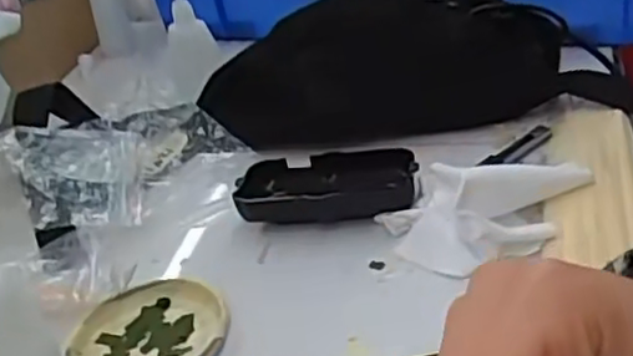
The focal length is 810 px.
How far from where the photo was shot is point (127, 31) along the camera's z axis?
0.840m

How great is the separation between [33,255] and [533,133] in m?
0.334

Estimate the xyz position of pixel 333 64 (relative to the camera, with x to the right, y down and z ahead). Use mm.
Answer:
(13, -85, 601)

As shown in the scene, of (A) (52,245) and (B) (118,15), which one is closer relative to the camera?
(A) (52,245)

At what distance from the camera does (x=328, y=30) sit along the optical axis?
0.575 metres

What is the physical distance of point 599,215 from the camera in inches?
18.56

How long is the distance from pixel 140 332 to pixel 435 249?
0.543ft

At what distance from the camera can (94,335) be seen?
44.7 centimetres

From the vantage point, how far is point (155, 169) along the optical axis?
0.587m

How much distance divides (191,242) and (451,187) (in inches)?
6.48

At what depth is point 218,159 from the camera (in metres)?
0.570

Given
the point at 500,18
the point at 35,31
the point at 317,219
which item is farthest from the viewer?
the point at 35,31

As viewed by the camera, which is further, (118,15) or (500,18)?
(118,15)

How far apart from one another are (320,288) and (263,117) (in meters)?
0.183

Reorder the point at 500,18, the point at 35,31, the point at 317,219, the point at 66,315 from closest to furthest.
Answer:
the point at 66,315 → the point at 317,219 → the point at 500,18 → the point at 35,31

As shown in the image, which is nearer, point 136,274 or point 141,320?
point 141,320

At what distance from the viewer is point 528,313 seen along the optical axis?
177mm

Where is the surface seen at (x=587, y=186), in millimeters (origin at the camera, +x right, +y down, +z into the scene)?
(164, 5, 474)

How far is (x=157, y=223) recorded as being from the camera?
52.3 cm

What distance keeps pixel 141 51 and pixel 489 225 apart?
0.526 m

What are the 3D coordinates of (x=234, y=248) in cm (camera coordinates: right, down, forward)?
(-4.9, 4.3, 49.6)

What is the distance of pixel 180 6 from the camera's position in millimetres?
657

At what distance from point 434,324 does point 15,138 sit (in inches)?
12.52
